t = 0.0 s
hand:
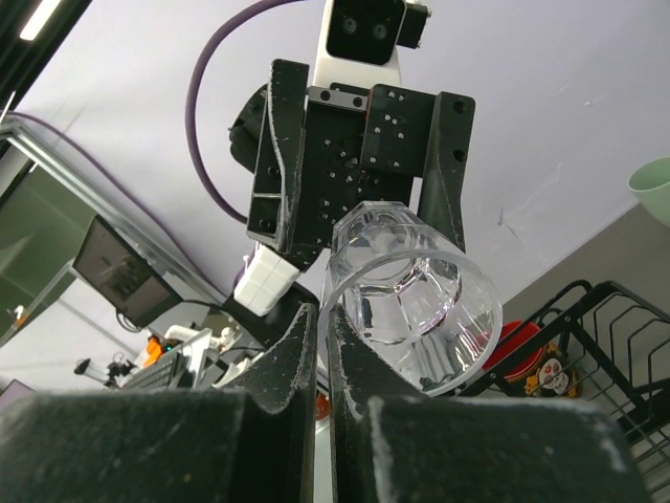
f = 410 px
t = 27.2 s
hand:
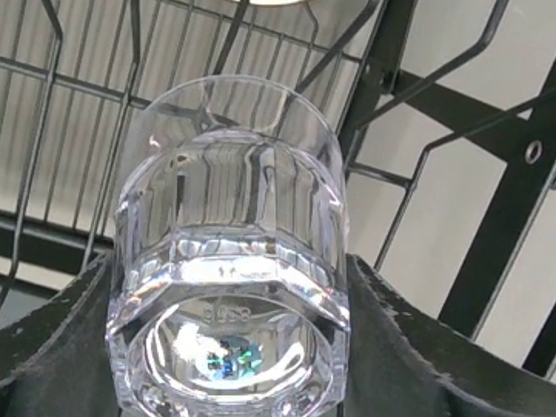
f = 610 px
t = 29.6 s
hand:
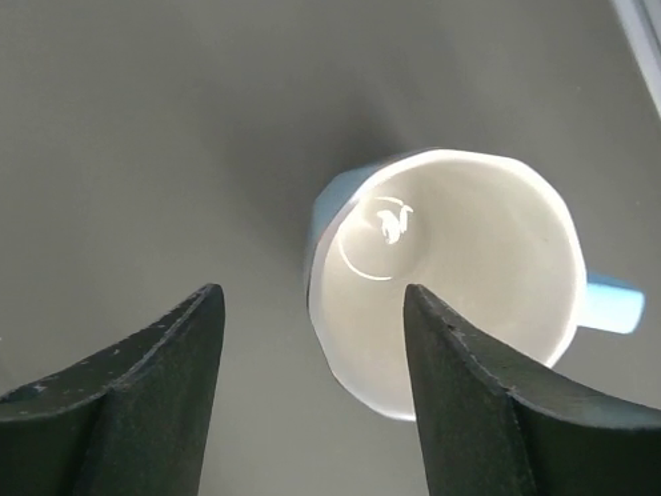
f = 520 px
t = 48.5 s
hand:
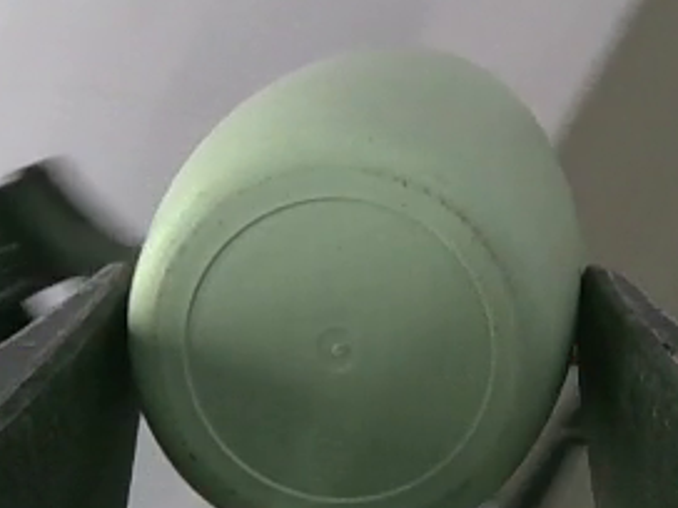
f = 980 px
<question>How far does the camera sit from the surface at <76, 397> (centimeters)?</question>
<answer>About 10.8 cm</answer>
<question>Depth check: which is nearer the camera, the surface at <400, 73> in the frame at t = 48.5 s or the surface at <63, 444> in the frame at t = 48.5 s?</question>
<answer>The surface at <63, 444> in the frame at t = 48.5 s</answer>
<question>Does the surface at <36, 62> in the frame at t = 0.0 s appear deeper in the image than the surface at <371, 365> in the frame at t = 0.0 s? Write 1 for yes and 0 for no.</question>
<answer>1</answer>
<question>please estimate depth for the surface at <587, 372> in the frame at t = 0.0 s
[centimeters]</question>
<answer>About 61.5 cm</answer>
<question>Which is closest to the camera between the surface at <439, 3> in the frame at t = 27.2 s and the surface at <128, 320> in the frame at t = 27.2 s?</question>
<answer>The surface at <128, 320> in the frame at t = 27.2 s</answer>
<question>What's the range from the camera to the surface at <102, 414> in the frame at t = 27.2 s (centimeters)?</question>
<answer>About 10.9 cm</answer>
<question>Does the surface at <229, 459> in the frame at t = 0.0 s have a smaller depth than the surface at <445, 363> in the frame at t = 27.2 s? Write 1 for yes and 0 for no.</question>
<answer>1</answer>
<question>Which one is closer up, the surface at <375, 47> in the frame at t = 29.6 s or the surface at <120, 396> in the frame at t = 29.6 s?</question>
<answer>The surface at <120, 396> in the frame at t = 29.6 s</answer>
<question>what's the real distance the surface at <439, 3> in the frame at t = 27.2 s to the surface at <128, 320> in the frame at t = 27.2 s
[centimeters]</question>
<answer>About 31.2 cm</answer>
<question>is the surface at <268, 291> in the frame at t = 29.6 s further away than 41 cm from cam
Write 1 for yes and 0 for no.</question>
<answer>0</answer>
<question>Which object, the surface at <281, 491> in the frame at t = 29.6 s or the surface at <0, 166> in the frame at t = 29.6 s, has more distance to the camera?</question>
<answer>The surface at <281, 491> in the frame at t = 29.6 s</answer>
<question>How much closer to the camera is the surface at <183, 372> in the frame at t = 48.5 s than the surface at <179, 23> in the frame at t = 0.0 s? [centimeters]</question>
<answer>57.1 cm</answer>
